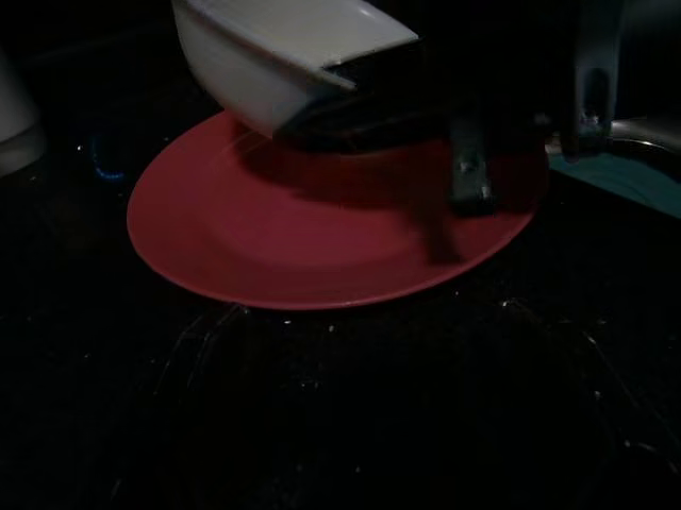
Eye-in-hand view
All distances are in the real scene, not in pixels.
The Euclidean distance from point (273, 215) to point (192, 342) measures 6.0 in.
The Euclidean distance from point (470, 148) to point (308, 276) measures 3.5 in.
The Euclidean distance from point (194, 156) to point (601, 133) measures 8.5 in.
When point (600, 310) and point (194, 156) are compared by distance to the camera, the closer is point (600, 310).
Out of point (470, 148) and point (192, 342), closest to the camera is point (192, 342).
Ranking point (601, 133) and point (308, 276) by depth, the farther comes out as point (308, 276).
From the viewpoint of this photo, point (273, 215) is 9.0 in away.
